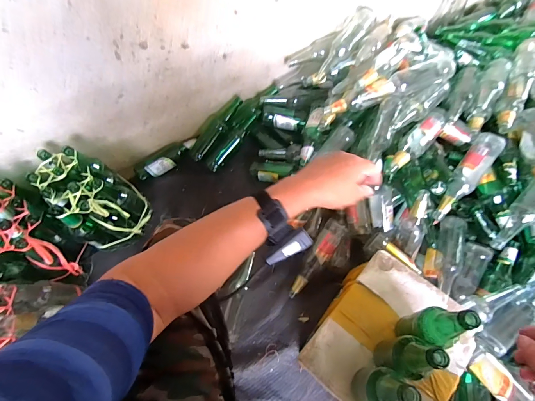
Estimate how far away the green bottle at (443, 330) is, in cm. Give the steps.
Edge pixels: (397, 321), (477, 328)
Real span ≈ 13.9 cm
Apparent span = √((477 − 397)² + (328 − 321)²) = 80 px
Focal length ≈ 310 px
Depth = focal length × real span ÷ apparent span = 310 × 13.9 ÷ 80 = 53.9 cm
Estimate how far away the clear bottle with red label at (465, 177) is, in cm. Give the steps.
Edge pixels: (498, 135), (434, 223)
Real span ≈ 30.1 cm
Apparent span = √((498 − 434)² + (223 − 135)²) = 109 px
Depth = focal length × real span ÷ apparent span = 310 × 30.1 ÷ 109 = 85.6 cm
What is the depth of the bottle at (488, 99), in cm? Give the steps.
Edge pixels: (504, 57), (472, 129)
Real span ≈ 22.4 cm
Apparent span = √((504 − 472)² + (129 − 57)²) = 79 px
Depth = focal length × real span ÷ apparent span = 310 × 22.4 ÷ 79 = 87.9 cm
